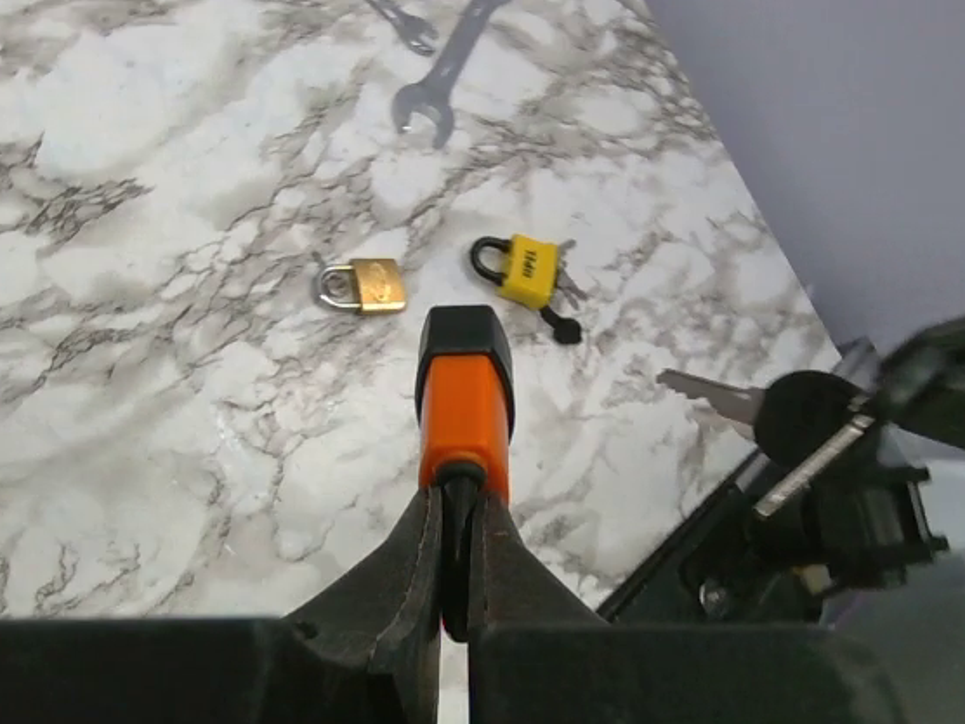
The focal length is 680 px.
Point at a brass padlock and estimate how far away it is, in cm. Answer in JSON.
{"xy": [377, 282], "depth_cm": 44.3}
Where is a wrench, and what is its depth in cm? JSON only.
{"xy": [427, 98], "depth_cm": 51.3}
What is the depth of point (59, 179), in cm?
36.9
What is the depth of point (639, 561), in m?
0.515
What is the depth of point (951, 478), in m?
0.447
